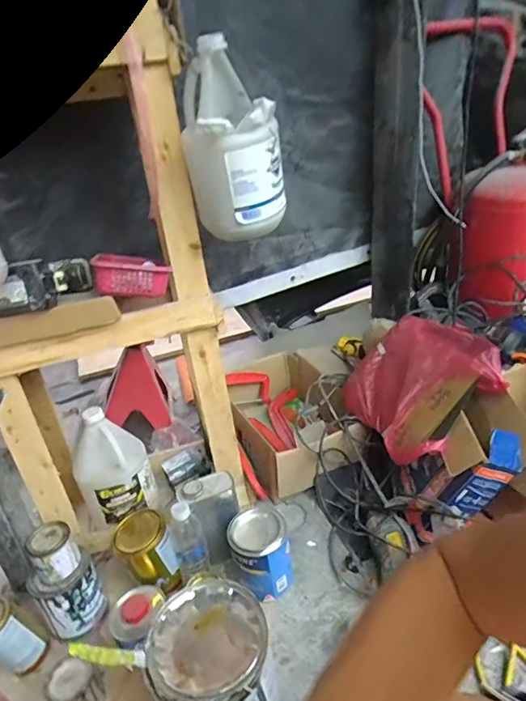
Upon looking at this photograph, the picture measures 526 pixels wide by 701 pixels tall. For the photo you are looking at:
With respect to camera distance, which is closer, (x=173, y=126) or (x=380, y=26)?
(x=173, y=126)

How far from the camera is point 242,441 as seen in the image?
1133 mm

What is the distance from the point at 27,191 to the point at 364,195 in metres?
0.821

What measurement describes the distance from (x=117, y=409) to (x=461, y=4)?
1.400 meters

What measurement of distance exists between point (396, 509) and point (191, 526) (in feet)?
1.259

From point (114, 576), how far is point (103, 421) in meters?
0.319

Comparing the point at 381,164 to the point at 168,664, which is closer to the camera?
the point at 168,664

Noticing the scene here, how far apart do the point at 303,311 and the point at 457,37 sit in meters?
0.942

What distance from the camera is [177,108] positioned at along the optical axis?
700mm

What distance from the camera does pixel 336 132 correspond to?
45.28 inches

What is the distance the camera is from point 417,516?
873 mm

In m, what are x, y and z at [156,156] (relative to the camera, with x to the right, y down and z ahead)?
(-0.162, -0.296, 0.707)

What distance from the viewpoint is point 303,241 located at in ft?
4.090

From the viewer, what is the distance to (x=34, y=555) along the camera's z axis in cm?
75.6

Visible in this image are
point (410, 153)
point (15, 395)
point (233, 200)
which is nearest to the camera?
point (233, 200)

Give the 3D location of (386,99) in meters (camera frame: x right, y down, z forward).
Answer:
(0.298, -0.608, 1.120)

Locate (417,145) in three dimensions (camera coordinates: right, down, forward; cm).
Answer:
(36.9, -49.1, 110.8)

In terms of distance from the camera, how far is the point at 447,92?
142.8 cm

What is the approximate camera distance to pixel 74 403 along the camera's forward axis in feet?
4.846

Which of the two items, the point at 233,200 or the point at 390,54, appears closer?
the point at 233,200

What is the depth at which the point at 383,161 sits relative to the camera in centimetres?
119.9

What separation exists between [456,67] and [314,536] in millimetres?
1318

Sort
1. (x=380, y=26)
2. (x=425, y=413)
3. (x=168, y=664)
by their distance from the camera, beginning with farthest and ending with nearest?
1. (x=380, y=26)
2. (x=425, y=413)
3. (x=168, y=664)
